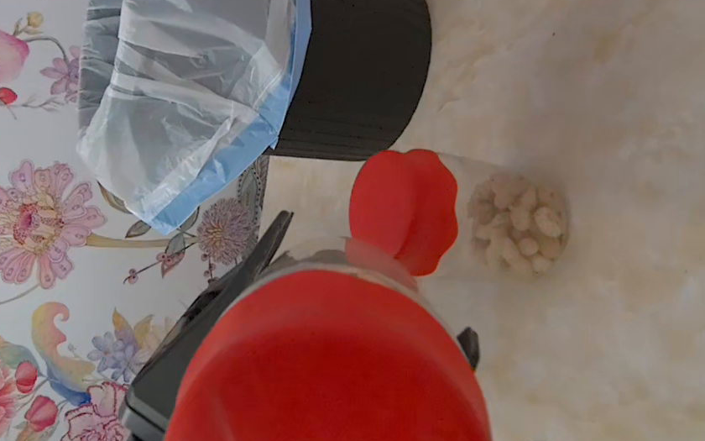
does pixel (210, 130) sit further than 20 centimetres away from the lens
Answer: Yes.
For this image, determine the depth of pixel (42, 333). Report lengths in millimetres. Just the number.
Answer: 702
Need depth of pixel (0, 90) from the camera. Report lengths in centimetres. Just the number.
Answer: 63.0
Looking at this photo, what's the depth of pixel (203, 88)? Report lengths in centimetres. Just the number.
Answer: 39.1
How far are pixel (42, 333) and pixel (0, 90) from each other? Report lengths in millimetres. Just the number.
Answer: 296
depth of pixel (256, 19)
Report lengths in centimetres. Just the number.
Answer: 37.4
